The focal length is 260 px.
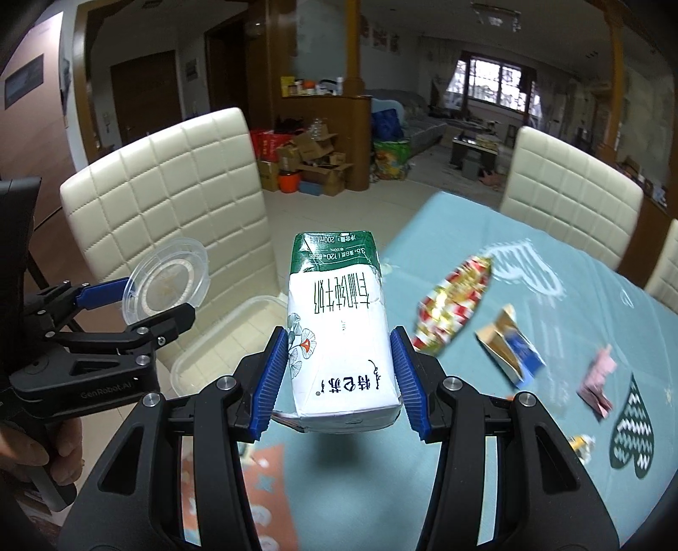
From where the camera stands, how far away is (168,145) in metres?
0.351

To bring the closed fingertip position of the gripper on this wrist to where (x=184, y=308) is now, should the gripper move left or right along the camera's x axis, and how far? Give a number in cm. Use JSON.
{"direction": "left", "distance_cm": 9.7}

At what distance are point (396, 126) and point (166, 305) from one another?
2.756m

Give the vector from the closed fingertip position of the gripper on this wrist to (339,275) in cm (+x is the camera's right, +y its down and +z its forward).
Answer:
(-0.1, -3.5, 0.2)

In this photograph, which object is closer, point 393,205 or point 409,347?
point 409,347

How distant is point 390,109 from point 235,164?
2.431m

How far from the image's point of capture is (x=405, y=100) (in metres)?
3.843

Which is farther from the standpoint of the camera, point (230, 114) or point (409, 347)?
point (230, 114)

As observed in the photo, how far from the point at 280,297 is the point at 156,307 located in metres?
0.562

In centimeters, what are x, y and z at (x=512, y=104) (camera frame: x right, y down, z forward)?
(360.6, -346.5, 367.3)

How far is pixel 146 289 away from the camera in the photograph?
0.561 feet

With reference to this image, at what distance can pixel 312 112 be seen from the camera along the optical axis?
2009mm

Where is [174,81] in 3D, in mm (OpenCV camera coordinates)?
(-2403, -2794, 2471)

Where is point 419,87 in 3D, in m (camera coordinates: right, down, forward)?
(1.780, -4.045, 4.486)

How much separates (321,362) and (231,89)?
12.040ft

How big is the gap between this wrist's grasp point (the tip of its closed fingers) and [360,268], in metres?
0.040

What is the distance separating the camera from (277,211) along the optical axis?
6.666 feet

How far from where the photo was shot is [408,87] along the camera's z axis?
410.6 cm

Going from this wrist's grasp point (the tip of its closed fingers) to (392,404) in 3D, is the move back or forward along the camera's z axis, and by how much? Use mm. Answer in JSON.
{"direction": "back", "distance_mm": 39}

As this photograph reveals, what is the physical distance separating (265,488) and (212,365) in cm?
35.4

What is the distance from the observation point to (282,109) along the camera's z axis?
2.135 metres

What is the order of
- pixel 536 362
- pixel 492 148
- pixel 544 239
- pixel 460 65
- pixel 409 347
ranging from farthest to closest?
1. pixel 460 65
2. pixel 492 148
3. pixel 544 239
4. pixel 536 362
5. pixel 409 347

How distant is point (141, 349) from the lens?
95 millimetres

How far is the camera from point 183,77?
2508 mm

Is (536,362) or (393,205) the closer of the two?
(536,362)

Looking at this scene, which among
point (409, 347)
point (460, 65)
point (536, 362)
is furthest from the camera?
point (460, 65)

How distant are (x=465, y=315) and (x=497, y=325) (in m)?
0.045
